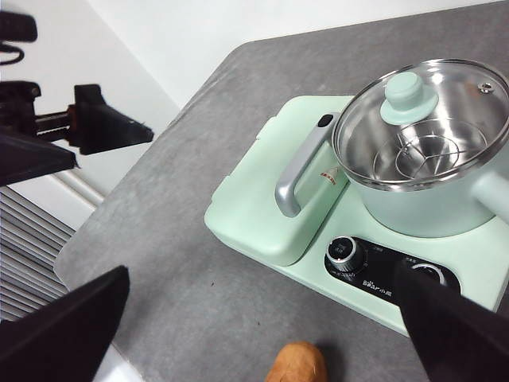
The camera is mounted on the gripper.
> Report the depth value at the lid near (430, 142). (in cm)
34.1
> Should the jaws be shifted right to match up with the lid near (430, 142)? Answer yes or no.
Yes.
